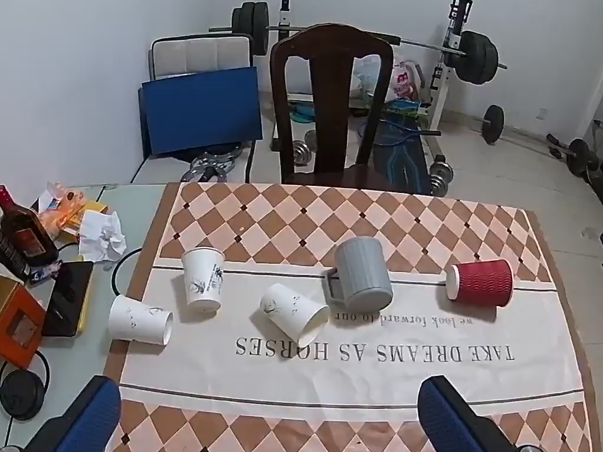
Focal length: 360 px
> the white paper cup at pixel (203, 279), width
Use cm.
Best guess: 6.3cm.
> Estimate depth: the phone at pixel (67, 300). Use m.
Estimated at 0.593m.
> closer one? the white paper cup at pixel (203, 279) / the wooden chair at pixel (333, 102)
The white paper cup is nearer.
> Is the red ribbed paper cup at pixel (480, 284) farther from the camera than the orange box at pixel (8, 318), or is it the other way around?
That would be the red ribbed paper cup.
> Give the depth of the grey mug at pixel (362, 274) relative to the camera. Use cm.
Estimated at 55.2cm.
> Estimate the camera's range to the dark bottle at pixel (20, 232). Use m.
Its depth is about 0.587m.
